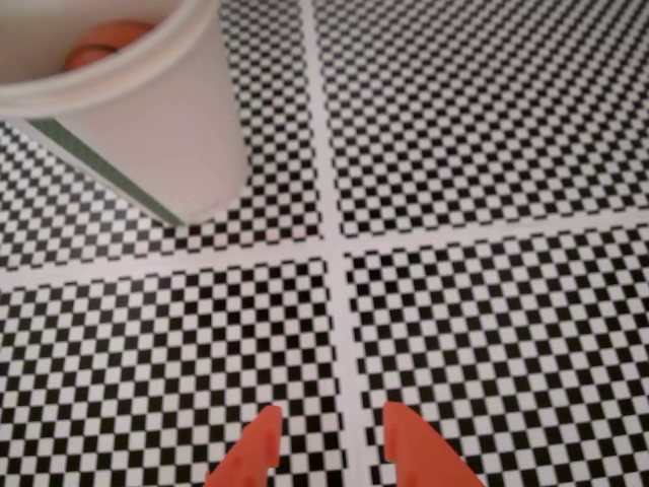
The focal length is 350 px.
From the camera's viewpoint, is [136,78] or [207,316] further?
[207,316]

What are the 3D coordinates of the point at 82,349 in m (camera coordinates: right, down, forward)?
(-0.105, 0.044, 0.155)

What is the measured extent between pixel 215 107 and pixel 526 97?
177 mm

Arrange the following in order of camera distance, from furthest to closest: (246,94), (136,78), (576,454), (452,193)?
(246,94) → (452,193) → (576,454) → (136,78)

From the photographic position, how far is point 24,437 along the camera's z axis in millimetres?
142

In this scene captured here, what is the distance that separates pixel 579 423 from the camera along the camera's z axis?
0.136 meters

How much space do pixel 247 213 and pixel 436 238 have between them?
3.67 inches

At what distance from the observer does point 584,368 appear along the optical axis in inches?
5.66

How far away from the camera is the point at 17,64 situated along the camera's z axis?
0.125 m

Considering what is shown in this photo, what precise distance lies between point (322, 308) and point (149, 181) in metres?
0.087

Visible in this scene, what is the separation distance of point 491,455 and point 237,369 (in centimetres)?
10.4

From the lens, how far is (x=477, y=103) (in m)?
0.203

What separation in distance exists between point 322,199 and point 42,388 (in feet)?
0.493

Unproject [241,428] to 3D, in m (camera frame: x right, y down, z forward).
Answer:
(-0.032, 0.071, 0.140)

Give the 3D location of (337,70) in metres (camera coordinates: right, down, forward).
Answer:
(0.009, -0.110, 0.219)

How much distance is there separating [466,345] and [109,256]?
0.557 ft

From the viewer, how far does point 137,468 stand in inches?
5.35

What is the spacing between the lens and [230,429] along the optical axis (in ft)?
0.458

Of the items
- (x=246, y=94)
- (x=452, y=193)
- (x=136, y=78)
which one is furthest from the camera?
(x=246, y=94)

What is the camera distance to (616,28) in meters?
0.222

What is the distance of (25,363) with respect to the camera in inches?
6.04

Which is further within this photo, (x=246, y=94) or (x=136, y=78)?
(x=246, y=94)

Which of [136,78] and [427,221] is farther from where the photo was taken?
[427,221]
